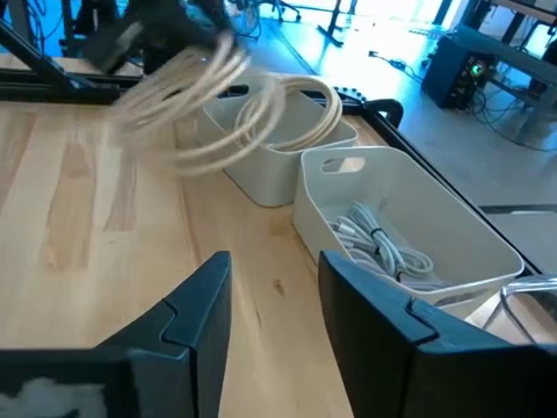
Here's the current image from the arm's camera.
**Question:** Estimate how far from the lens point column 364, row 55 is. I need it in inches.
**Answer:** 161.2 inches

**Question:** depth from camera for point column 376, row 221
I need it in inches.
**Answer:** 18.4 inches

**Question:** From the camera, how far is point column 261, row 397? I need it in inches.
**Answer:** 10.8 inches

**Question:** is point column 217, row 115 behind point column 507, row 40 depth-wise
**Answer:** no

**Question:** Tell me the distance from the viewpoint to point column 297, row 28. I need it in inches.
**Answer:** 177.0 inches

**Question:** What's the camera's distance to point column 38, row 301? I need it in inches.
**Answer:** 11.4 inches

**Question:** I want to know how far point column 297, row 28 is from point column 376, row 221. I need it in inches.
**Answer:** 180.1 inches

